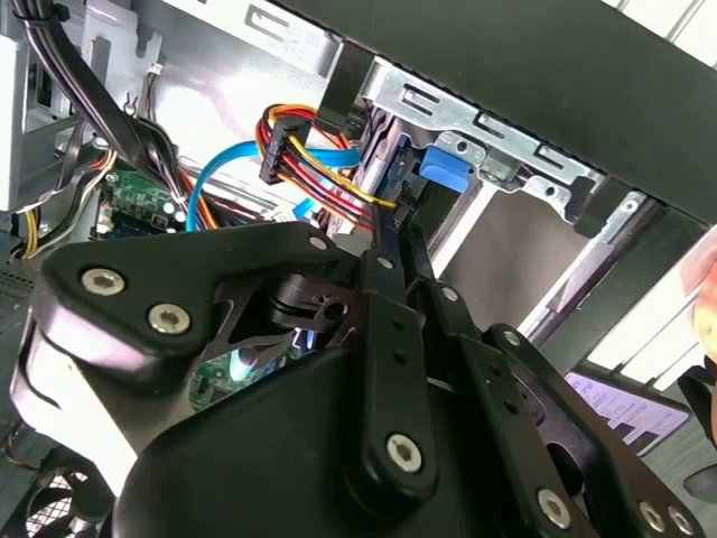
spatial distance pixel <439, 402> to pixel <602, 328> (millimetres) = 106
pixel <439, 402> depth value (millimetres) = 89
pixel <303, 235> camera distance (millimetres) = 112
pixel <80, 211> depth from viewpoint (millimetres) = 315
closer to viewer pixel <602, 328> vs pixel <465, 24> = pixel <465, 24>
